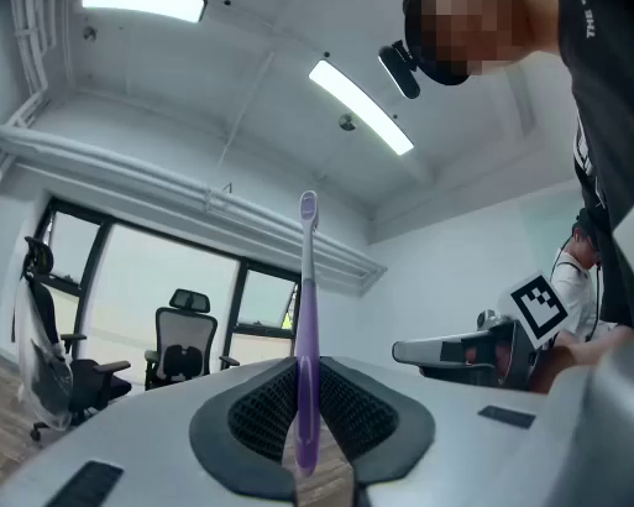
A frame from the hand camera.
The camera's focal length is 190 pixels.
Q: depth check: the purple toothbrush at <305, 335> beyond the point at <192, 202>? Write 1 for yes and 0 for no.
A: 0
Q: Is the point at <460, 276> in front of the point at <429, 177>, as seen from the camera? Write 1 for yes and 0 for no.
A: 1
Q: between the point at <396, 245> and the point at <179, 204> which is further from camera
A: the point at <396, 245>
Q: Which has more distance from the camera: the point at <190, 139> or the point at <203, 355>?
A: the point at <190, 139>
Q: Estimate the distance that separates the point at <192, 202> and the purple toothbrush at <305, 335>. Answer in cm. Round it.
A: 201 cm
